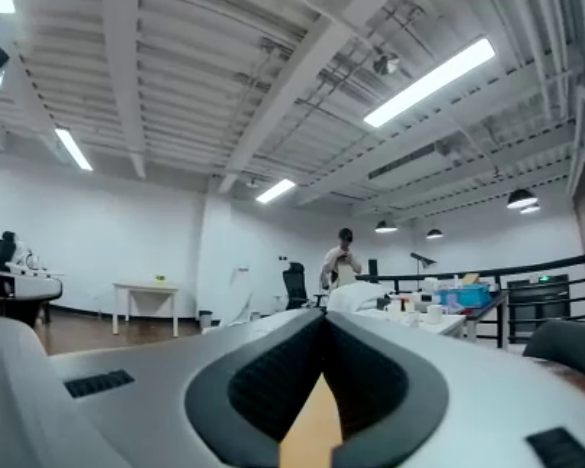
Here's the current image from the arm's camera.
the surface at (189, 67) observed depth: 1793 millimeters.
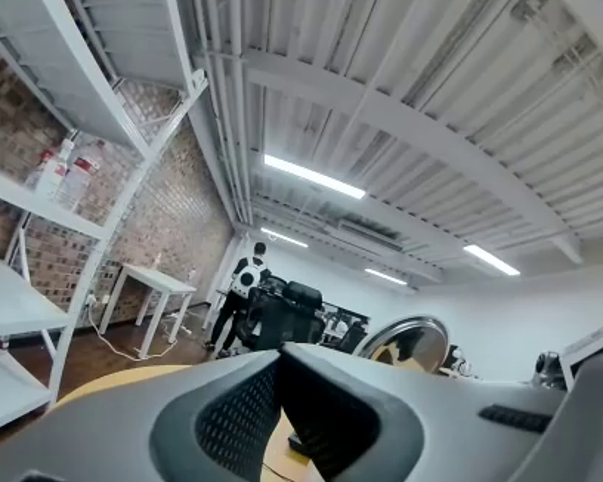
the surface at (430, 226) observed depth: 3442 millimeters.
